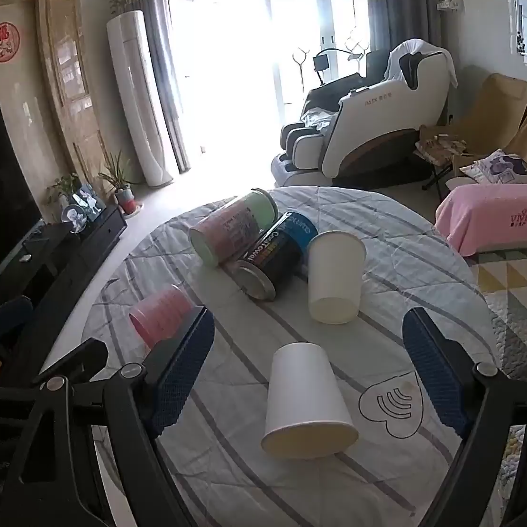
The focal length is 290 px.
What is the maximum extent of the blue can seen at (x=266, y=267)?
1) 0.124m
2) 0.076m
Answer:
1
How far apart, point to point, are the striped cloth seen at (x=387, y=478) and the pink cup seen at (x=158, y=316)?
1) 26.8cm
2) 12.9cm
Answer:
1
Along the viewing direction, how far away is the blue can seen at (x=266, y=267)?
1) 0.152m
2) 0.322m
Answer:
2
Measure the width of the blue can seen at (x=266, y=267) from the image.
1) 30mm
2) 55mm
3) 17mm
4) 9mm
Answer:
2
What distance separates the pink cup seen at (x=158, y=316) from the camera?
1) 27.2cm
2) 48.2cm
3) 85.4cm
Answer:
1
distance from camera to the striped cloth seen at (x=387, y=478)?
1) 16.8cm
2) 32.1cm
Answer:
1
